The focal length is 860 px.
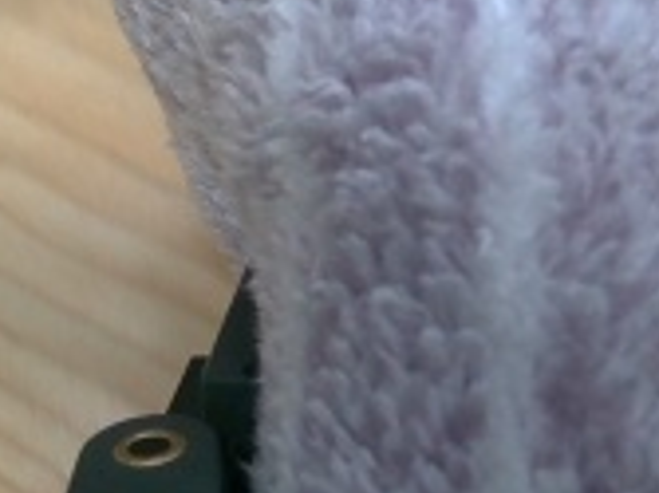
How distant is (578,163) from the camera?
6.5 cm

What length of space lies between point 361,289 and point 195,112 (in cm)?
2.7

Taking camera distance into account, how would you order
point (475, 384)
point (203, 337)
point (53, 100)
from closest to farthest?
1. point (475, 384)
2. point (203, 337)
3. point (53, 100)

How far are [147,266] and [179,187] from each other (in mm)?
18

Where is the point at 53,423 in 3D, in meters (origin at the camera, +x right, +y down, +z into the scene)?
(-0.041, 0.027, 0.129)

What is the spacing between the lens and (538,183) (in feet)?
0.212

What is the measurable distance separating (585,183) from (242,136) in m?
0.029

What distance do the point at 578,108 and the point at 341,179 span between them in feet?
0.063

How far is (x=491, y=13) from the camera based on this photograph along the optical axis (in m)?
0.068

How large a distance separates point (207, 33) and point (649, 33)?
0.038 m

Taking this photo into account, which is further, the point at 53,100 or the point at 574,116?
the point at 53,100

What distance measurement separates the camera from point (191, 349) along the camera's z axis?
139mm

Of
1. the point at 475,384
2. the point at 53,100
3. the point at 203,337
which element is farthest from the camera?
the point at 53,100

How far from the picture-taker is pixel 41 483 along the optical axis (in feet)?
0.406

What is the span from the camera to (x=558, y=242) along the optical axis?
6.4 cm

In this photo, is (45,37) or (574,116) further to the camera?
(45,37)

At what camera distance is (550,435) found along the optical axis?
2.40 inches

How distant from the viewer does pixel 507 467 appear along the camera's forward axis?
0.198 ft

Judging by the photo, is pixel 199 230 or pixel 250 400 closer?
pixel 250 400

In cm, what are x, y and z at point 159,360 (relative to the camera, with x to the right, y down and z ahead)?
(-2.7, 1.8, 13.7)

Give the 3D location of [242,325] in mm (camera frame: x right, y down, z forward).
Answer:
(-9, 8, 91)

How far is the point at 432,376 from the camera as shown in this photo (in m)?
0.063
